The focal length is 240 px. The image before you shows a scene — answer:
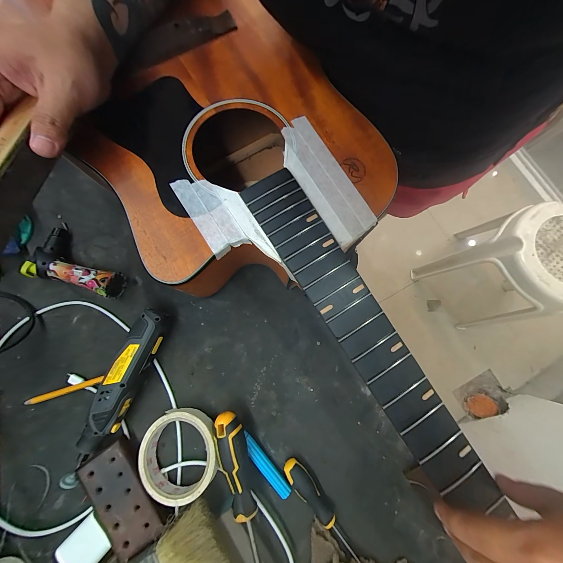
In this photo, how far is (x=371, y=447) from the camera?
0.31 metres

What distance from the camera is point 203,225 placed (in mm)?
242

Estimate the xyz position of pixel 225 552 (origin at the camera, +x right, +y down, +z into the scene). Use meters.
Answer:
(-0.059, 0.282, 0.249)

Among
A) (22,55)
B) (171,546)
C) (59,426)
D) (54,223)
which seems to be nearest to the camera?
(22,55)

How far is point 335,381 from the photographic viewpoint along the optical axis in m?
0.33

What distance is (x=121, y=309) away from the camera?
0.34m

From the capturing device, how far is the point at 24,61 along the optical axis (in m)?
0.19

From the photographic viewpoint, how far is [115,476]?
27.3 centimetres

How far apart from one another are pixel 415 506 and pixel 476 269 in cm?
117.0

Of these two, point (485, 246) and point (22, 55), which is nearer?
point (22, 55)

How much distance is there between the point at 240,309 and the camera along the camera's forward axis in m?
0.34

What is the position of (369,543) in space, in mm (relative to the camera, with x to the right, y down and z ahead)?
(105, 312, 287)

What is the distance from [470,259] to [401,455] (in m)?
0.78

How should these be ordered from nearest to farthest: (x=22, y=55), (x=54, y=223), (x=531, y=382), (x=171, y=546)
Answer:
1. (x=22, y=55)
2. (x=171, y=546)
3. (x=54, y=223)
4. (x=531, y=382)

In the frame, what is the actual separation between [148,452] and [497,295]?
1.43 metres

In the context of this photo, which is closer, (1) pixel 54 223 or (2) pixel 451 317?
(1) pixel 54 223

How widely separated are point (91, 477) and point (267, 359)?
0.23 m

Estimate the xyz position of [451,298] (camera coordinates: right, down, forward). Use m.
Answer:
(0.786, 0.080, 1.112)

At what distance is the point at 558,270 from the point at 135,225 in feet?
3.41

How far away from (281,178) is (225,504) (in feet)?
1.26

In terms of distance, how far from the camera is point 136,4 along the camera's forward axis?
0.796ft

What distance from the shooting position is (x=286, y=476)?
0.939ft
